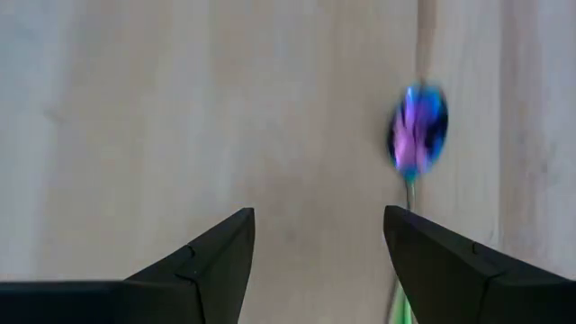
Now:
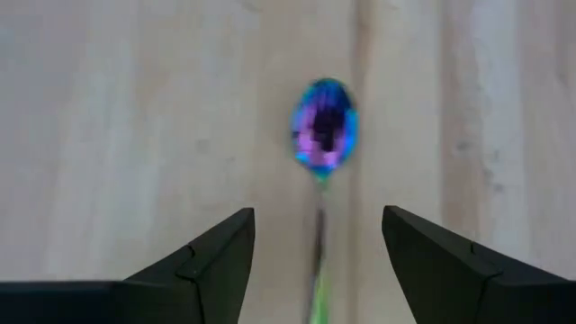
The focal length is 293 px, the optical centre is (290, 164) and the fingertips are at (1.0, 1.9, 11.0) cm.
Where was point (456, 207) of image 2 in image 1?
[514, 197]
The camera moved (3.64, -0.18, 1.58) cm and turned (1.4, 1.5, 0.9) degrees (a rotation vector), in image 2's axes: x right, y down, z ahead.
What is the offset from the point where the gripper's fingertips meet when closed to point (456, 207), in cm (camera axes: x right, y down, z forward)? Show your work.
In image 1: (514, 197)
Lens distortion: small
Without the rotation = (514, 197) rotated by (-1.4, -1.5, -0.9) degrees = (503, 200)
Parallax in x = 503 − 456 = 47 px
Pixels from centre = 503 − 290 = 213 px
Depth = (focal length × move right − pixels from centre × move ahead) / parallax = (293 × 3.64 − 213 × 1.58) / 47 = (1066.52 − 336.54) / 47 = 729.98 / 47 = 15.5 cm
Right of the camera ≈ 8.9 cm
Down from the camera ≈ 2.3 cm
From the fingertips = (right, down, depth) − fingertips = (8.9, 2.3, 15.5) − (1.0, 1.9, 11.0) = (7.9, 0.4, 4.5) cm
Between the fingers? no
